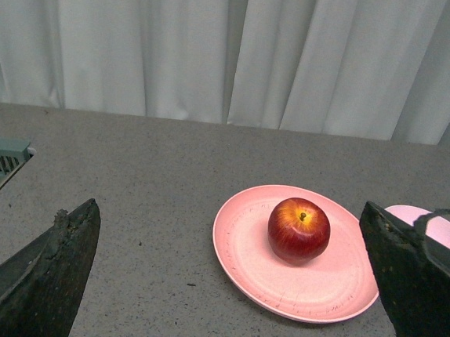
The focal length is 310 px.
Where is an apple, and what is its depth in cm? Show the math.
Location: (299, 223)
Opposite edges: (299, 198), (299, 264)
Apparent size = 264 - 198 = 66 px
True size: about 8.3 cm
Distance = focal length * true size / apparent size = 310 * 8.3 / 66 = 39.0 cm
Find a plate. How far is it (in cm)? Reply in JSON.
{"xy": [330, 289], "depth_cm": 39.2}
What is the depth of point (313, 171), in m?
0.616
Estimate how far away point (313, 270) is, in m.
0.411
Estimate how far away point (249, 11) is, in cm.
60.0
